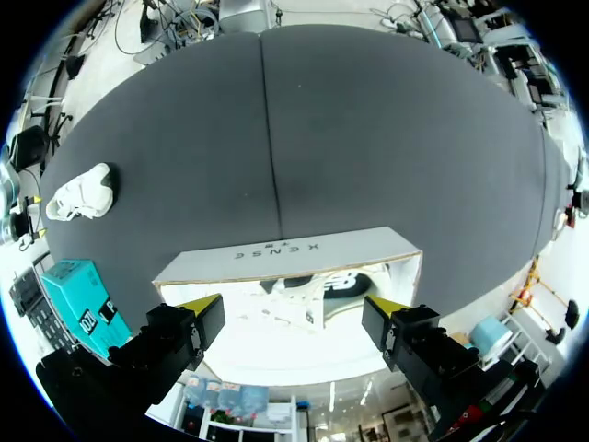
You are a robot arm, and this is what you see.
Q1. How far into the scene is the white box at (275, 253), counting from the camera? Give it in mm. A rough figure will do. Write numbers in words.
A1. Two hundred sixty-seven millimetres

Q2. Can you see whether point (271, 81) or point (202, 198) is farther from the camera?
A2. Point (202, 198)

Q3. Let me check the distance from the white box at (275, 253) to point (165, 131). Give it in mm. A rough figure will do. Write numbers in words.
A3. Two hundred seventy-eight millimetres

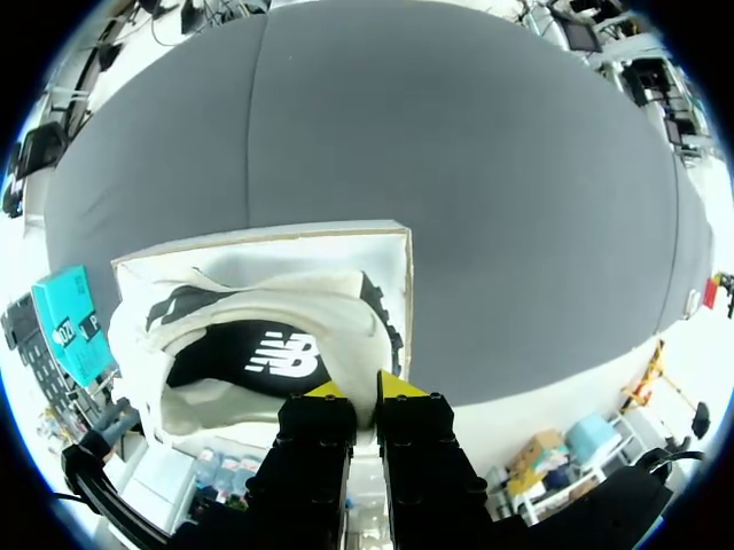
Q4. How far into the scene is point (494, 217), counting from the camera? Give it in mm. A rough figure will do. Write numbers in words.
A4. Two hundred seventy millimetres

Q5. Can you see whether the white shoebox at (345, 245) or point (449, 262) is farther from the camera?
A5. Point (449, 262)

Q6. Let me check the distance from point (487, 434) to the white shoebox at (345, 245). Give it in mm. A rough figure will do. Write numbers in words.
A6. Two thousand seventy-seven millimetres

